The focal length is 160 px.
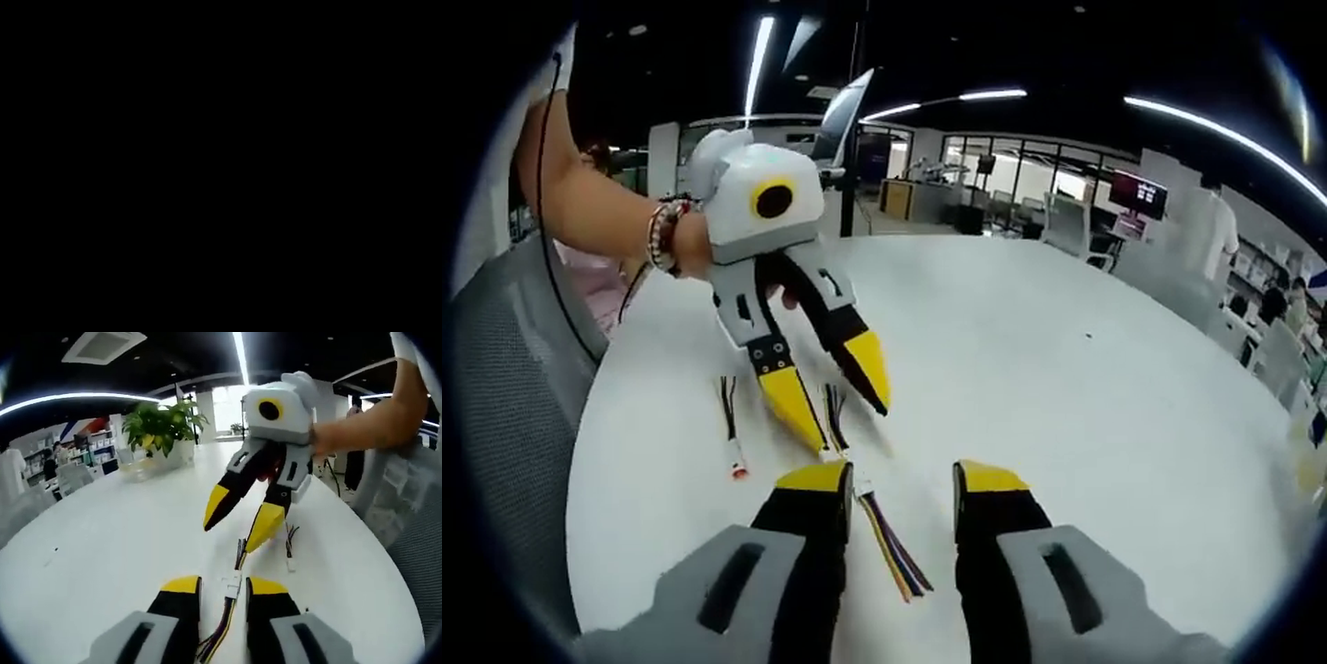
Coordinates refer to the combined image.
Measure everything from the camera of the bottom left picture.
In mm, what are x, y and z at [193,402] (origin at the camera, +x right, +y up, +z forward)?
(-127, 420, 618)

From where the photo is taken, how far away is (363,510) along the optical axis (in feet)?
0.729

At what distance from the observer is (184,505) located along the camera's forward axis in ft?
1.112

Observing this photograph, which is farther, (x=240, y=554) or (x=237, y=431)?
(x=237, y=431)

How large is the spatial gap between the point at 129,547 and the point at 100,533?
4.27 inches

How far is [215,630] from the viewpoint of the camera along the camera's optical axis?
0.333 ft

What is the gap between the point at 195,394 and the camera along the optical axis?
482.0 centimetres

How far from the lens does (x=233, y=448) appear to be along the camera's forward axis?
1.148m

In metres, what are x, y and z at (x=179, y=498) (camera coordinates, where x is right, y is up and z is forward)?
(-0.097, -0.002, 0.372)

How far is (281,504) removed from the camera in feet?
0.457

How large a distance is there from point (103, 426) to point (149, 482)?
19.437 ft

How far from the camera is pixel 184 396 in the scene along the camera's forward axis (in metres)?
1.932

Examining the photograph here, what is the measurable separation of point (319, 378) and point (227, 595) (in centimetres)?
560.5

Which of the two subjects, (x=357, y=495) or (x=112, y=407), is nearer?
(x=357, y=495)

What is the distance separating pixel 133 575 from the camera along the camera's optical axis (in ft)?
0.538

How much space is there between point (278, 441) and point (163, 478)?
486 millimetres
